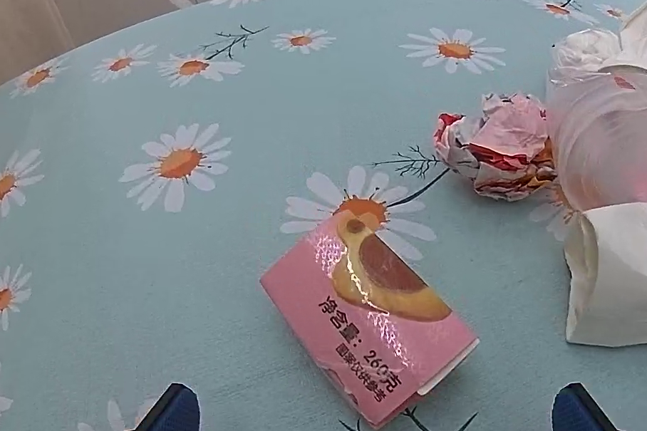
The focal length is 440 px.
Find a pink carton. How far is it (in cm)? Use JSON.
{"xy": [368, 320], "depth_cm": 12.9}
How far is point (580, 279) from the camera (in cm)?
15.1
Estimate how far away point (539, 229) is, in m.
0.178
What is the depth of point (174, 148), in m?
0.207
